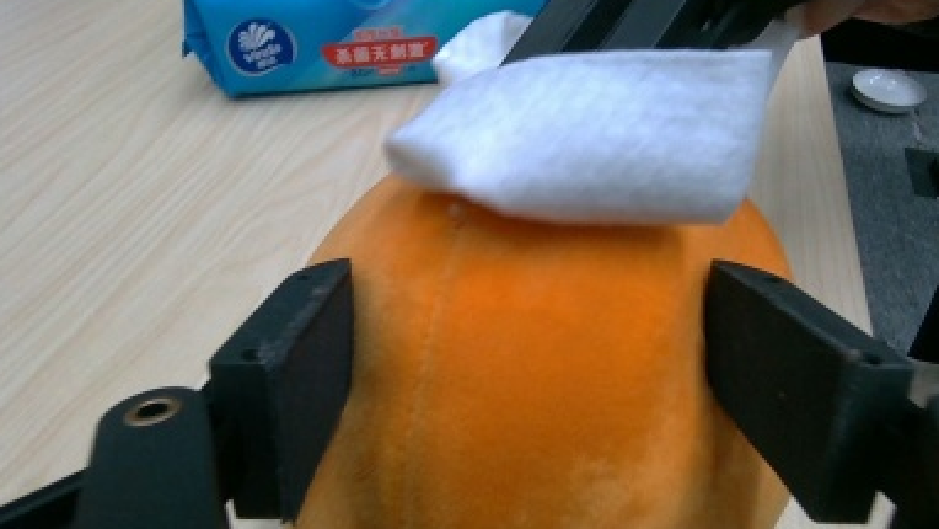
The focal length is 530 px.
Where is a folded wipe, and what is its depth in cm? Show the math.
Location: (588, 136)
Opposite edges: (397, 171), (762, 120)
Apparent size = √((762 − 397)² + (171 − 120)²) = 369 px
Real size ≈ 5.5 cm
Depth = focal length × real size / apparent size = 530 × 5.5 / 369 = 7.9 cm
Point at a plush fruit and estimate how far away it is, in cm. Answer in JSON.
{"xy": [539, 370], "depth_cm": 7.4}
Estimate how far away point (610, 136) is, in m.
0.08
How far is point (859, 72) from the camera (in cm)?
135.8
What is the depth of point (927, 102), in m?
1.32
